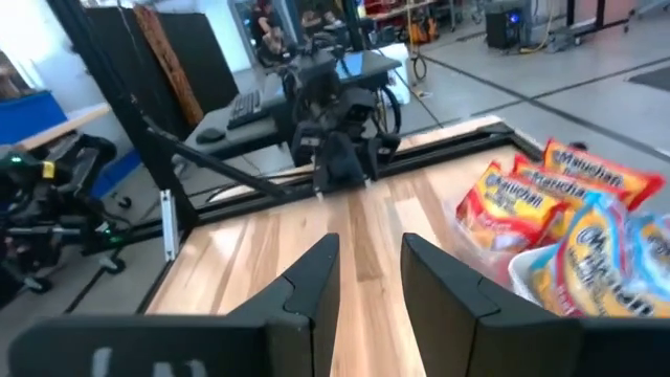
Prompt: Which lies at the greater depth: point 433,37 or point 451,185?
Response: point 433,37

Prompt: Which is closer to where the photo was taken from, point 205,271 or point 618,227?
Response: point 618,227

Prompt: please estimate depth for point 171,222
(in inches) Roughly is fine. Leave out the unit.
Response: 28

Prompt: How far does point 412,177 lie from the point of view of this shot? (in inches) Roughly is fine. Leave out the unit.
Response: 29

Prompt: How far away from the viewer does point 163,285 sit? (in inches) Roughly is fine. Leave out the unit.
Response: 25

